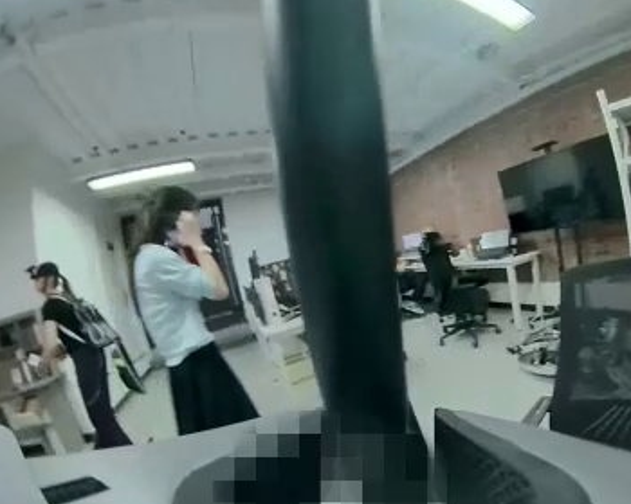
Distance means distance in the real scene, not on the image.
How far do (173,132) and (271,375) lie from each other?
3.181 m

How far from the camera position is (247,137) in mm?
3735

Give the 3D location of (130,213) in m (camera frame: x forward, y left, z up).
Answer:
(5.039, 3.583, 0.781)

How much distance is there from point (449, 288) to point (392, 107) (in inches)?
102.01

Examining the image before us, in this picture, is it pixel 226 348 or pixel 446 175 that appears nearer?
pixel 446 175

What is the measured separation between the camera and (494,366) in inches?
71.10

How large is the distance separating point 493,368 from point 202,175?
481.6cm

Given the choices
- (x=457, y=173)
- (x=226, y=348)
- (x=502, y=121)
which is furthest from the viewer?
(x=226, y=348)

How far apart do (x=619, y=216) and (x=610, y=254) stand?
23.02 inches

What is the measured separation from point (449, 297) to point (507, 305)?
1.253 metres

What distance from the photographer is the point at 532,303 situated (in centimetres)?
265.3

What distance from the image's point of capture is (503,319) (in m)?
2.666

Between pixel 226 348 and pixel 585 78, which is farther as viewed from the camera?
pixel 226 348

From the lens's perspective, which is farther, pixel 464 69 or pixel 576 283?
pixel 464 69

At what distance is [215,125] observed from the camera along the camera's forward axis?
3.321 meters

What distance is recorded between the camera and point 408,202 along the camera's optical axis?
487.1 centimetres

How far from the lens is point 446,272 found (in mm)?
2714

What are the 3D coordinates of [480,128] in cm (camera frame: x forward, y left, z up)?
(312.0, -214.2, 174.8)

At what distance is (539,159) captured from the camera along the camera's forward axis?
2044mm

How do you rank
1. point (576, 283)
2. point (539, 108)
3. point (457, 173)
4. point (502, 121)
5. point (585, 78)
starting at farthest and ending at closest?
point (457, 173) > point (502, 121) > point (539, 108) > point (585, 78) > point (576, 283)

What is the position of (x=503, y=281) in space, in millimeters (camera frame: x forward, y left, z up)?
(3037, -2472, -364)

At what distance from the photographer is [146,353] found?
4358 millimetres

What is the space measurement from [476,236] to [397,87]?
227.7 cm
